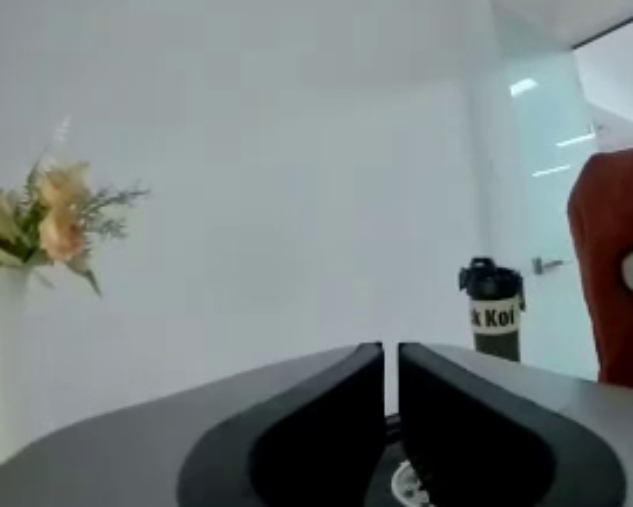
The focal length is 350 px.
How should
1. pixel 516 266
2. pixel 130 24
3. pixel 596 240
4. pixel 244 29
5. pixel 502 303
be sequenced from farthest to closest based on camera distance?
pixel 516 266
pixel 244 29
pixel 130 24
pixel 502 303
pixel 596 240

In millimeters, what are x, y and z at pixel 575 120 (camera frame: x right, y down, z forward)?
(1489, -716, 1593)

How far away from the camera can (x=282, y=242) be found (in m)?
1.052

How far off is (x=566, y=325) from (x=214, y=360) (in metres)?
1.494

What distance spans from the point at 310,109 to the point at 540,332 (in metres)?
1.321

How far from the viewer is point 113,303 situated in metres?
0.902

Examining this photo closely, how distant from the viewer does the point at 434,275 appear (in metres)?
1.232

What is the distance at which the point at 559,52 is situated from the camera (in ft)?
5.190

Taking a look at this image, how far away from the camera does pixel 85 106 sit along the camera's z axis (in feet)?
2.806

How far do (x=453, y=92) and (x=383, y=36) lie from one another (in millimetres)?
385

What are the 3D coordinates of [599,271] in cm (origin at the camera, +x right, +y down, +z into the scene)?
(13.5, 1.5, 14.1)

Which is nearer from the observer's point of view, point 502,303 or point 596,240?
point 596,240

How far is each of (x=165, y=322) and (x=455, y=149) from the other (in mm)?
1165

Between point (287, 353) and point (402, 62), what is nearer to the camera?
point (287, 353)

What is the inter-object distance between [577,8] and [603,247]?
8.309 feet

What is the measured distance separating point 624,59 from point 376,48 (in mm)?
1933

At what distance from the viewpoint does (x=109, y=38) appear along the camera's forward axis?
86.1 cm

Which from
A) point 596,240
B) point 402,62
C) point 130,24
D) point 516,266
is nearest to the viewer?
point 596,240

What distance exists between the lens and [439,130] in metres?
1.256

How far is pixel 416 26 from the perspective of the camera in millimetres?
1234

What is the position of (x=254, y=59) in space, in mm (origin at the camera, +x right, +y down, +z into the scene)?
(-216, -595, 1012)

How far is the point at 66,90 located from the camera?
83.4 cm
